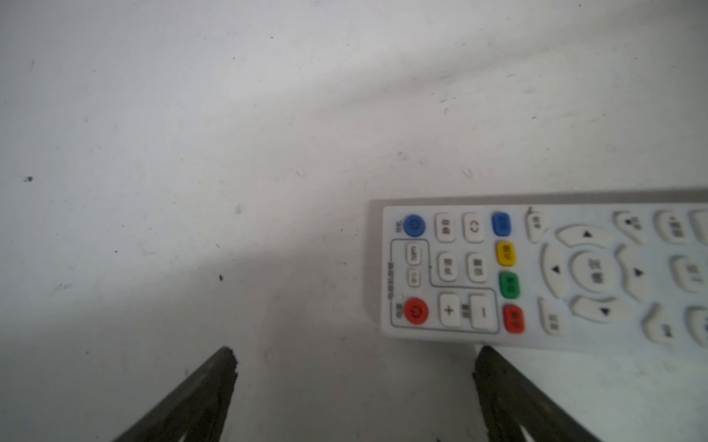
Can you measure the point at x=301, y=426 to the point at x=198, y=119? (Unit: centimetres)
16.6
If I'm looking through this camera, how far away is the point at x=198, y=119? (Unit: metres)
0.157
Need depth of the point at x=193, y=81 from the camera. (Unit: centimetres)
16.9
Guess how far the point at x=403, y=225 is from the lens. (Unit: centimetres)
10.3
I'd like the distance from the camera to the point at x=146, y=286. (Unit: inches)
5.0
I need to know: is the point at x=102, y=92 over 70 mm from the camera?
yep
